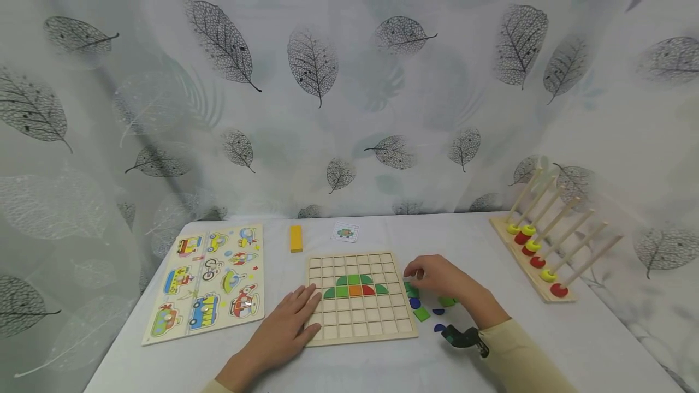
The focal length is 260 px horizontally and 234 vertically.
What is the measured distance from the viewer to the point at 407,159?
0.661m

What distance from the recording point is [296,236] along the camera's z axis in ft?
2.293

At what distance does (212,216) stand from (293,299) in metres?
0.393

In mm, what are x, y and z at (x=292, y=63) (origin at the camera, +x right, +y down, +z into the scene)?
(-107, -289, 503)

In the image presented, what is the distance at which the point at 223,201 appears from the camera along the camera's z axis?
721 mm

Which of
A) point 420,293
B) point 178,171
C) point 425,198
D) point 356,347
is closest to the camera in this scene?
point 356,347

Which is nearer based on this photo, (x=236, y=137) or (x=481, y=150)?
(x=236, y=137)

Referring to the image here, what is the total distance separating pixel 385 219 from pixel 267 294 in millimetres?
391

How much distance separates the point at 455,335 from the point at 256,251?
48.4 cm

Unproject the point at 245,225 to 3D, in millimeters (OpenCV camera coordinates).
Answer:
(-289, 93, 735)

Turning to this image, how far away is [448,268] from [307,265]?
32.4 centimetres

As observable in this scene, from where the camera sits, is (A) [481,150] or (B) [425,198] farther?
(B) [425,198]

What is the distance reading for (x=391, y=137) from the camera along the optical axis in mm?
638

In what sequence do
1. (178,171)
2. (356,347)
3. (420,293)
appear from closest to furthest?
(356,347) → (420,293) → (178,171)

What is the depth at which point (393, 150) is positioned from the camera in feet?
2.146

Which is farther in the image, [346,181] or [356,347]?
[346,181]

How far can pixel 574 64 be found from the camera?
549 millimetres

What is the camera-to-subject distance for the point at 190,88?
21.38 inches

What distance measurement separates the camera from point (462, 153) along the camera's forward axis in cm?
67.2

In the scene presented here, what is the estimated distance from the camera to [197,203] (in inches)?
28.54

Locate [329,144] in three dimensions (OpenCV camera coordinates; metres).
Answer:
(-0.044, -0.140, 0.629)

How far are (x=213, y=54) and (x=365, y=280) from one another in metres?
0.607

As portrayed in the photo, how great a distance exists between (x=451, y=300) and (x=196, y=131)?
2.334ft
